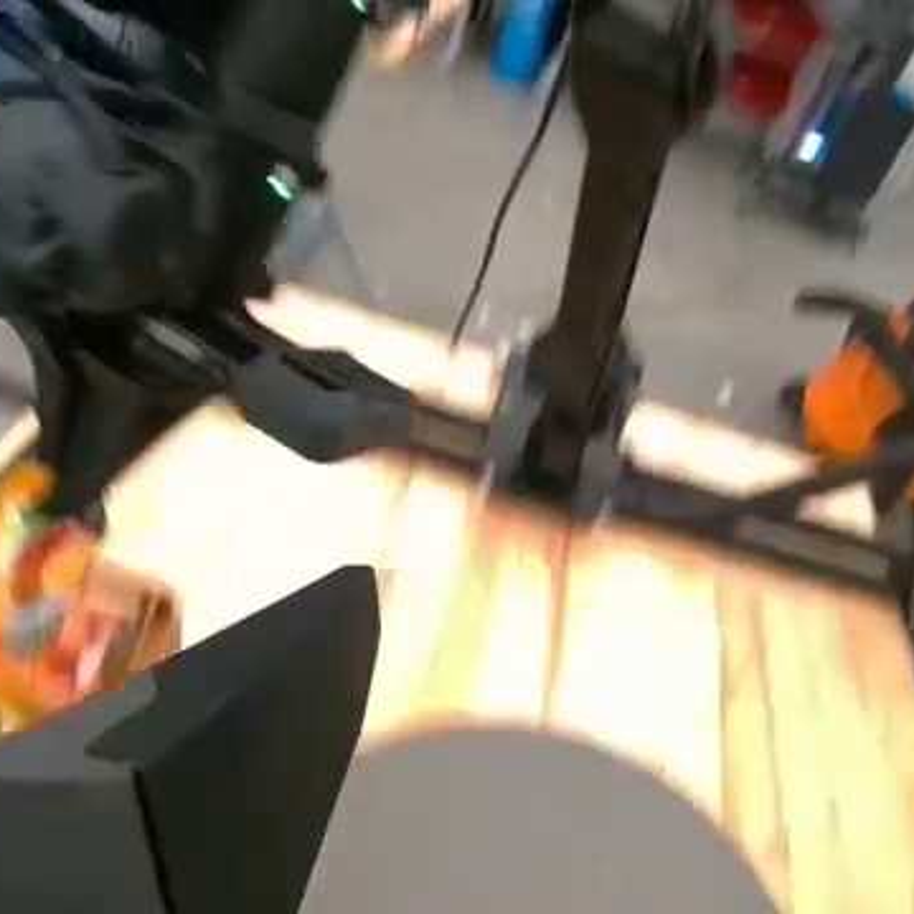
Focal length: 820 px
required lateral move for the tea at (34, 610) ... left
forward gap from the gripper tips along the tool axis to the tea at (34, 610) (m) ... 0.144
